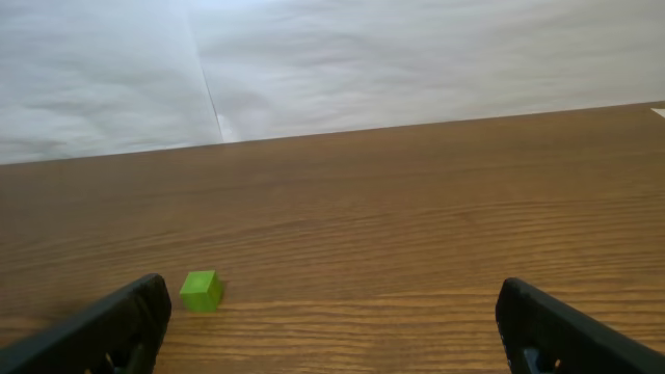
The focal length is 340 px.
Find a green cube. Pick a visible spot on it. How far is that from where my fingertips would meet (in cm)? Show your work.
Where the fingertips would meet: at (332, 295), depth: about 9.9 cm
Green cube: at (202, 290), depth: about 31.4 cm
Ahead = object depth - fingertip depth = 31.4 - 9.9 = 21.5 cm
Right of the fingertips: about -11.9 cm
Down from the fingertips: about 6.2 cm
Straight-line distance = sqrt(ahead^2 + right^2 + down^2) = sqrt(21.5^2 + (-11.9)^2 + 6.2^2) = 25.3 cm
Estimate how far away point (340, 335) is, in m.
0.28
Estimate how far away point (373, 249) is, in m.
0.36
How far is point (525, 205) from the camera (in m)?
0.40
